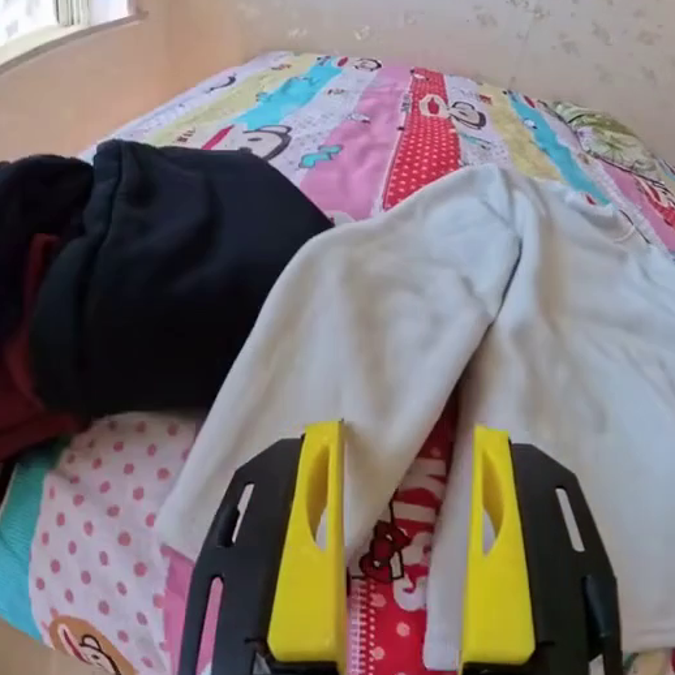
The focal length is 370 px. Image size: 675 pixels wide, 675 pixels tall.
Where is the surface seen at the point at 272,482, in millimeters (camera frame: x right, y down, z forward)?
(-18, 37, 93)

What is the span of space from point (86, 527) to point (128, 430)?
7.6cm

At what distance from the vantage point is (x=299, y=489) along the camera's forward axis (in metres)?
0.090

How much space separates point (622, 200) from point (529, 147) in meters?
0.247

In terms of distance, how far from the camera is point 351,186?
0.516 m

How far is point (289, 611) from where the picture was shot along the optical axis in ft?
0.193

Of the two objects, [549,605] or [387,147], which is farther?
[387,147]

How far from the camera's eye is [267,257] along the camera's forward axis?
0.247 m

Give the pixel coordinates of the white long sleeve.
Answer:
[560,344]

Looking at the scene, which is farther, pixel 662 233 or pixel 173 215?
pixel 662 233

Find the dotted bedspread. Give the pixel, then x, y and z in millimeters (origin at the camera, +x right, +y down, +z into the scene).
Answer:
(106, 525), at (-160, 111, 200)

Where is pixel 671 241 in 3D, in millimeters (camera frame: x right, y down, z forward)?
(699, -265, 591)

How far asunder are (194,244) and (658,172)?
1521 mm

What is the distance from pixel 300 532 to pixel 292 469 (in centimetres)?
2.2

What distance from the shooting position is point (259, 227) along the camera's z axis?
279 mm

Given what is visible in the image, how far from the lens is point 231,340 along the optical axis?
0.229m

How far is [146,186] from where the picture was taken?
304 millimetres

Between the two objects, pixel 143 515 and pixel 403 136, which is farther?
pixel 403 136

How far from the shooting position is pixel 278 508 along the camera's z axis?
3.33 inches
